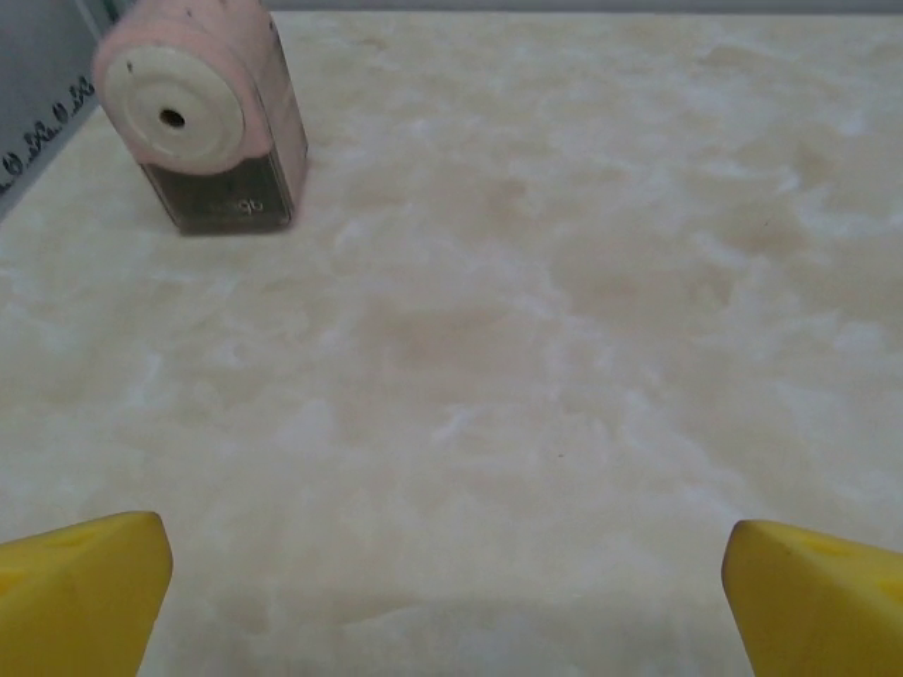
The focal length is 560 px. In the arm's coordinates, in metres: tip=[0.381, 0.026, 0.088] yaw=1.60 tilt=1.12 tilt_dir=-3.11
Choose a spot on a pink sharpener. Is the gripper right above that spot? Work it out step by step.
Pink sharpener: at (205, 113)
Spot straight below the gripper: (449, 634)
Error right in the picture ≈ -0.087 m
Error up in the picture ≈ 0.154 m
Picture right, in the arm's axes = (cos(yaw), sin(yaw)) = (cos(1.60), sin(1.60)) = (-0.029, 1.000)
Picture up, in the arm's axes = (-sin(yaw), cos(yaw)) = (-1.000, -0.029)
Move = error right × picture right + error up × picture up = -0.087 × (-0.029, 1.000) + 0.154 × (-1.000, -0.029) = (-0.151, -0.091) m
New position = tip + move = (0.381, 0.026) + (-0.151, -0.091) = (0.230, -0.065) m
Length of the move = √((-0.151)² + (-0.091)²) = 0.176 m
Lined up (within 0.02 m)? 0.176 ≥ 0.02, so no
